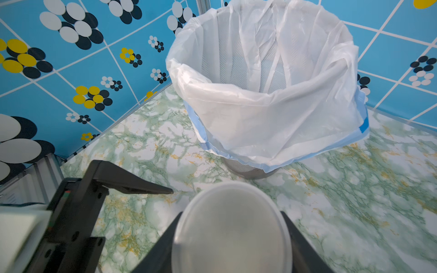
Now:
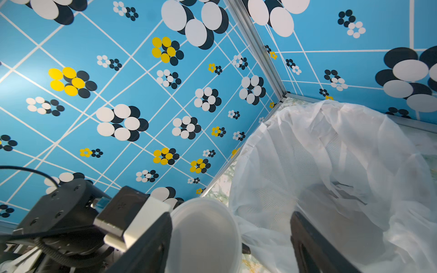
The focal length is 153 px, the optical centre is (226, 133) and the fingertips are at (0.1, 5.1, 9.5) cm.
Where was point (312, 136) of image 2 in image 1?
[256, 40]
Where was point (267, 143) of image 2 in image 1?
[213, 32]
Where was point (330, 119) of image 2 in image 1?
[277, 17]
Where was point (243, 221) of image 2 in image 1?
[187, 67]
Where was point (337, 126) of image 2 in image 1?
[280, 27]
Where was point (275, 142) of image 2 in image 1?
[220, 38]
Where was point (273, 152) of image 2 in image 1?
[215, 48]
